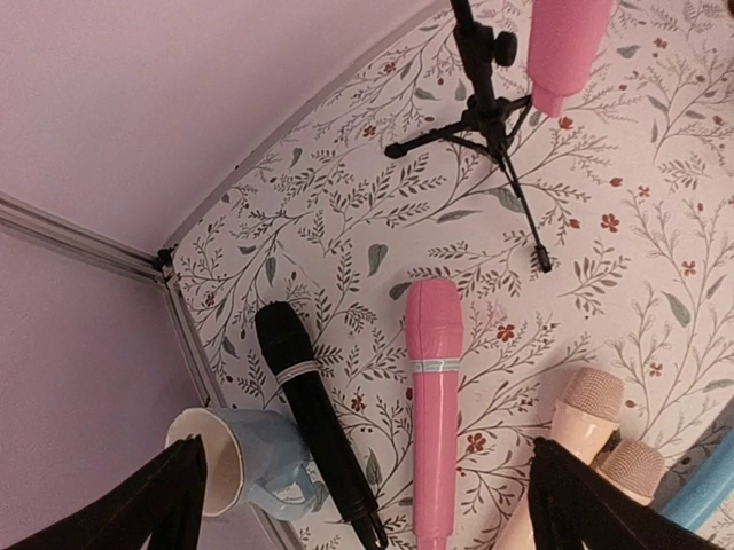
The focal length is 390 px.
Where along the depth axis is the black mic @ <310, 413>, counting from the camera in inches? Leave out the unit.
12.0
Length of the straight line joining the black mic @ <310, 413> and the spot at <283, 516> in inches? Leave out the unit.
3.8
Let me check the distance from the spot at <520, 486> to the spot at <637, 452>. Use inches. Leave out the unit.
3.8
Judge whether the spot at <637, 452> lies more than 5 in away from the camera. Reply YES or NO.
YES
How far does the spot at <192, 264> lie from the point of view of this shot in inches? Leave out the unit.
18.0
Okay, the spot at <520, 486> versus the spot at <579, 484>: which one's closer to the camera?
spot at <579, 484>
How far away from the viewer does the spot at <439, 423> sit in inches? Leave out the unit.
10.4
